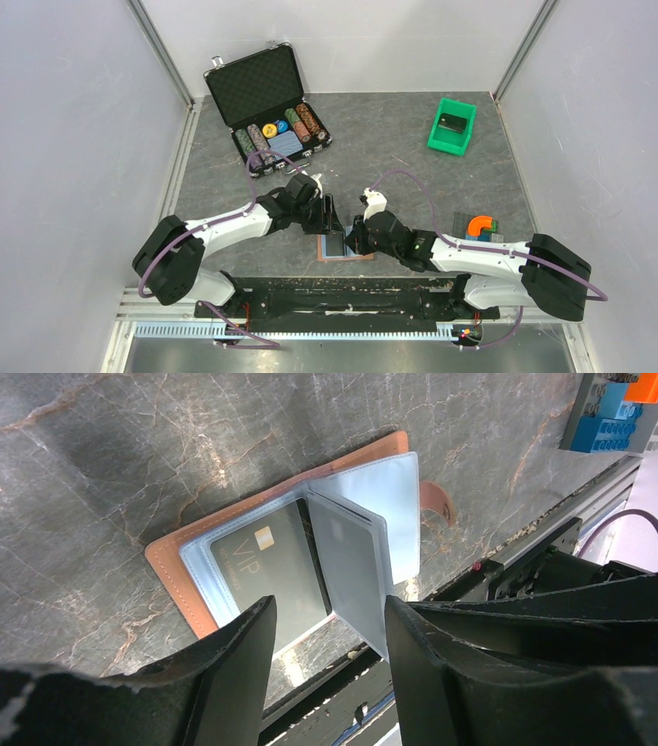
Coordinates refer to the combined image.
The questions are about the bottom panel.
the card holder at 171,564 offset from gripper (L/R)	0.072 meters left
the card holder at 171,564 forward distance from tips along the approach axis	0.015 meters
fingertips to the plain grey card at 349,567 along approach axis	0.027 meters
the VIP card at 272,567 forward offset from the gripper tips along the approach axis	0.032 meters
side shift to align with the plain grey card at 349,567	0.010 meters right
